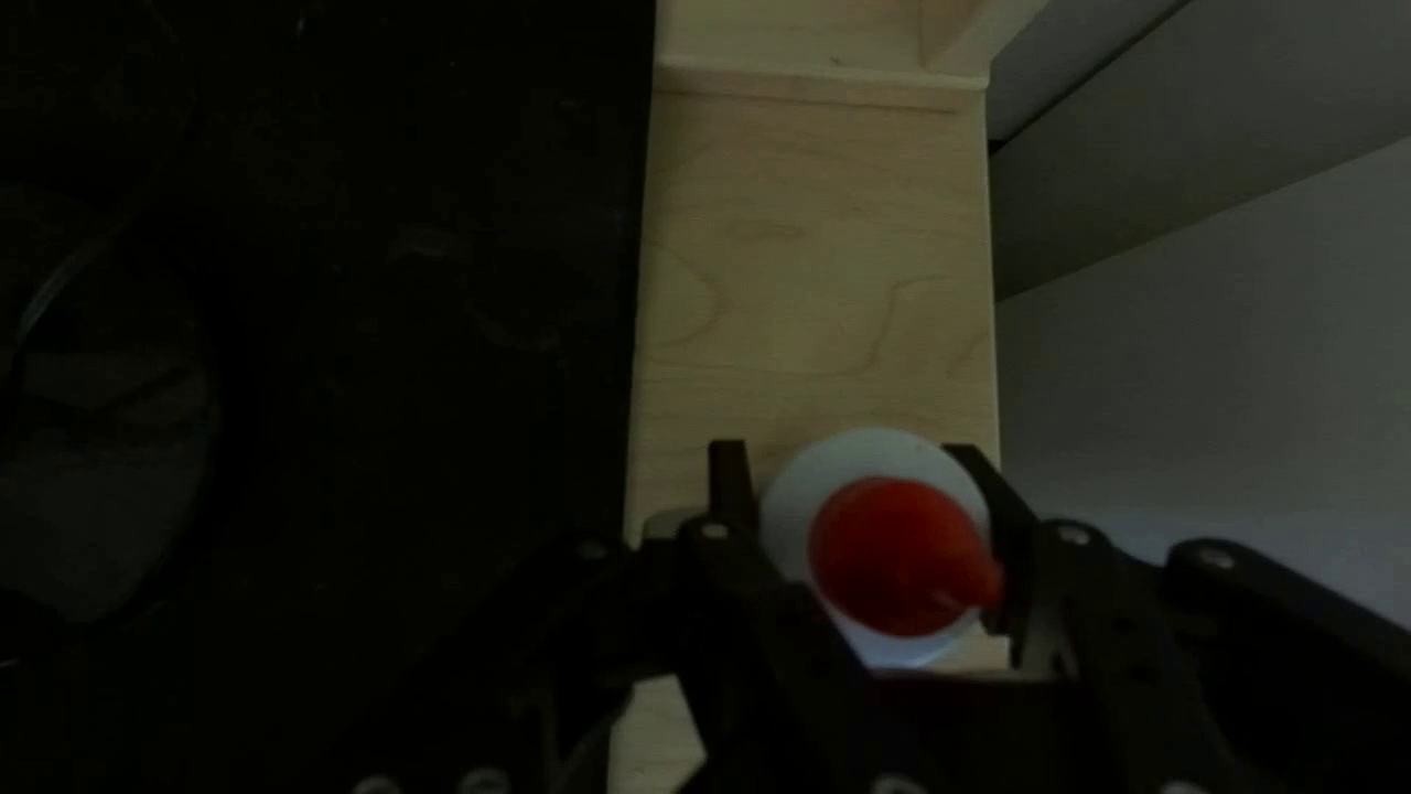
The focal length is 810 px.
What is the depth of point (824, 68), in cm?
23.3
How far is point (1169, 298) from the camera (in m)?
0.62
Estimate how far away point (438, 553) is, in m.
0.21
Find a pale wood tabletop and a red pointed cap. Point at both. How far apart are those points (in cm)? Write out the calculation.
Pale wood tabletop: at (816, 275), depth ≈ 24.2 cm
Red pointed cap: at (883, 551), depth ≈ 12.1 cm
Difference in the image plane ≈ 6.1 cm
Depth difference = 24.2 - 12.1 = 12.1 cm
Straight-line distance = √(difference in the image plane² + depth difference²) = √(6.1² + 12.1²) = 13.6 cm
